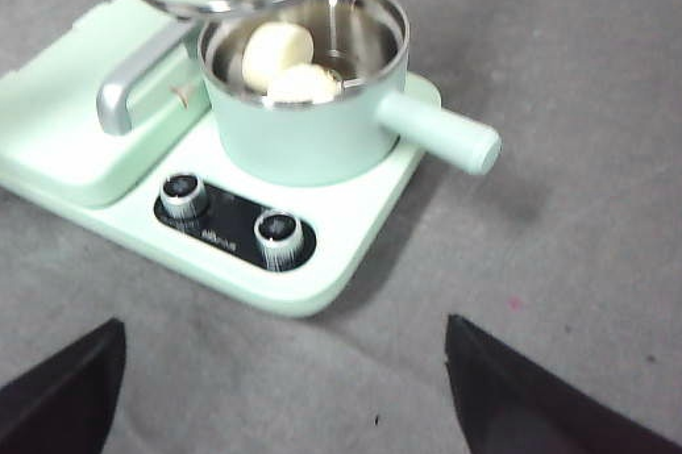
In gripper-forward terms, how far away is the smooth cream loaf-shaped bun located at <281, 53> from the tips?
35.8 centimeters
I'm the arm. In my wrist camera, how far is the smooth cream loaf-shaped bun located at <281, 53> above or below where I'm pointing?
up by 0.9 centimeters
